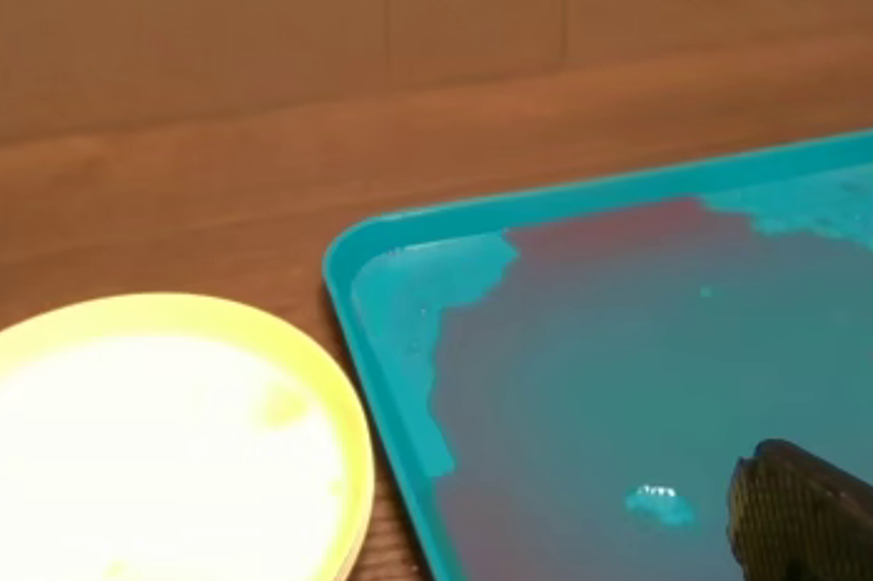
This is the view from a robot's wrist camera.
### how far forward must the claw go to be level with the pale yellow round plastic plate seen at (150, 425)
Measure in cm. Just the number.
18.0

### The tray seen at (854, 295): how far in front of the fingers, along the direction the hand points? Measure in cm. Just the number.
25.0

### Tell me the sideways offset of the tray relative to the end effector. Measure in cm.
24.1 to the right

